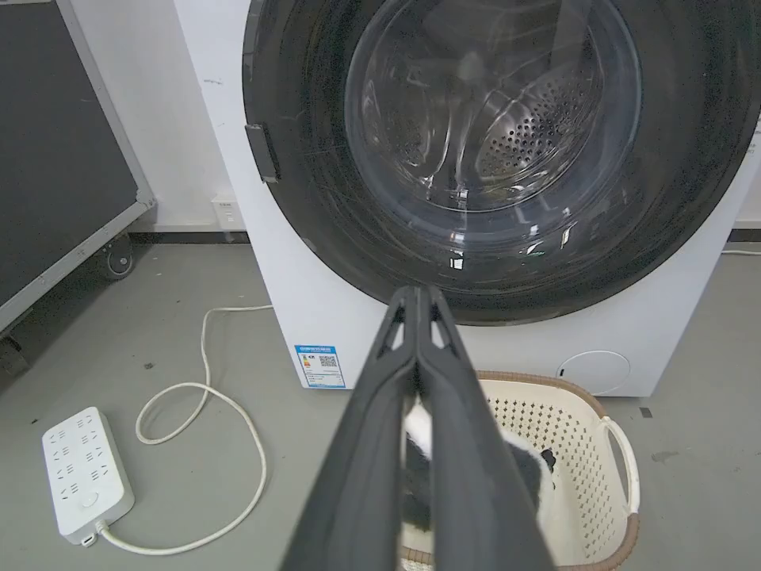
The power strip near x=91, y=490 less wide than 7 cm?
no

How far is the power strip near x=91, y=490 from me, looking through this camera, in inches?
The depth is 22.5 in.

